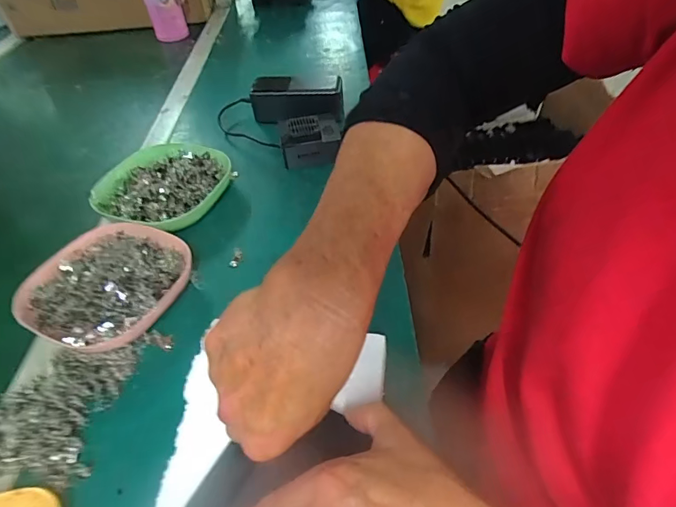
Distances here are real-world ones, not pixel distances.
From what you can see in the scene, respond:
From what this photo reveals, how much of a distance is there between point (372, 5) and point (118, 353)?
51.14 inches

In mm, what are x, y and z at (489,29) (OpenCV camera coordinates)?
(102, -151, 280)

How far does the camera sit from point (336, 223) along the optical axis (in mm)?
231

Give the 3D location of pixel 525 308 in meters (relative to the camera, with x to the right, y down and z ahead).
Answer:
(0.129, 0.038, 0.292)

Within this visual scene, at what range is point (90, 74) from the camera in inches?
32.50

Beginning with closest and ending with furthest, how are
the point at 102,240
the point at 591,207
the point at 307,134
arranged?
the point at 591,207
the point at 102,240
the point at 307,134

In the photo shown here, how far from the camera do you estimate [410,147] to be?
255 millimetres

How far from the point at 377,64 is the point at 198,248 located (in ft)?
3.84

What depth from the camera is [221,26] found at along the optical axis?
3.003 feet

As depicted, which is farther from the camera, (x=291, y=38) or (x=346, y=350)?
(x=291, y=38)

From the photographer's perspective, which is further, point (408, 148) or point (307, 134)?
point (307, 134)

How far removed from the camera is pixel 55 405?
0.35 metres

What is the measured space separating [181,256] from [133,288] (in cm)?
5.6

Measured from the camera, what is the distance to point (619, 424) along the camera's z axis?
0.22 metres

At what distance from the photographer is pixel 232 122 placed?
2.072 feet

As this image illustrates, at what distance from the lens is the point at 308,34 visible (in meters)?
0.87

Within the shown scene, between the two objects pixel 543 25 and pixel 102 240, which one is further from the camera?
pixel 102 240

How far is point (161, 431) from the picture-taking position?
13.31 inches

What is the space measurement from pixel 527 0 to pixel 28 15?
1.02 m

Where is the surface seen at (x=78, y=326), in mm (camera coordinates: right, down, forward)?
(-224, 62, 382)

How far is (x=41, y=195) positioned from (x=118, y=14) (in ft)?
1.81

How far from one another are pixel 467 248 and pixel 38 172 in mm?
726

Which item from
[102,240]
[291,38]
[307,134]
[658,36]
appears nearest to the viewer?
[658,36]
